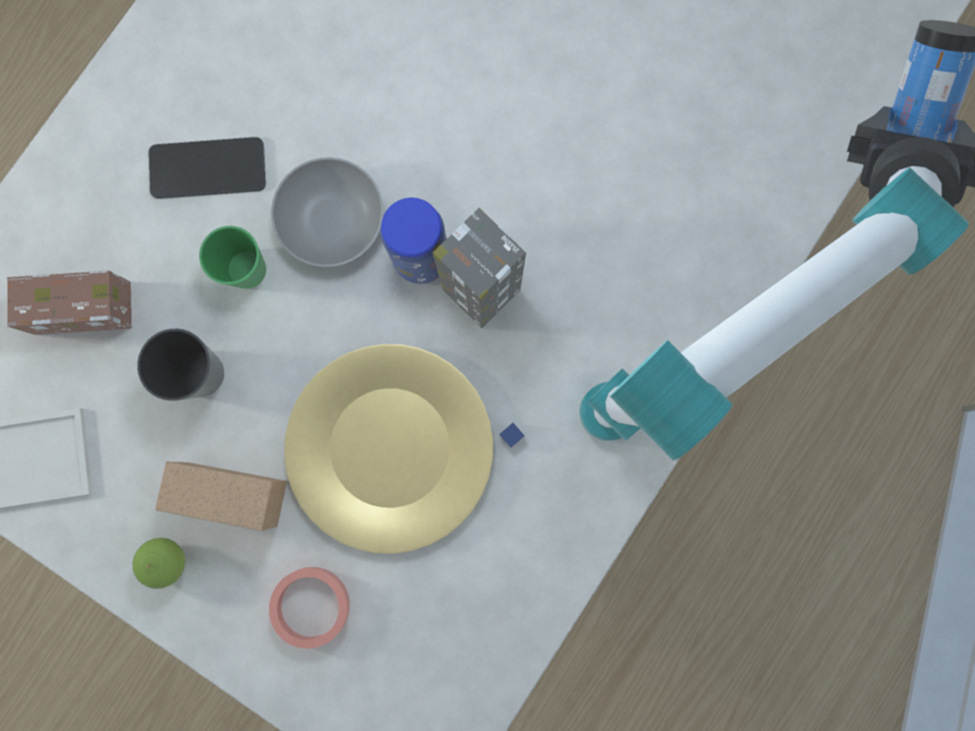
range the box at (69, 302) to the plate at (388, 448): 17.0 in
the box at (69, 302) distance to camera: 45.0 in
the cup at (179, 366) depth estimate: 47.1 in
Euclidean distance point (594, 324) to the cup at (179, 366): 21.2 in
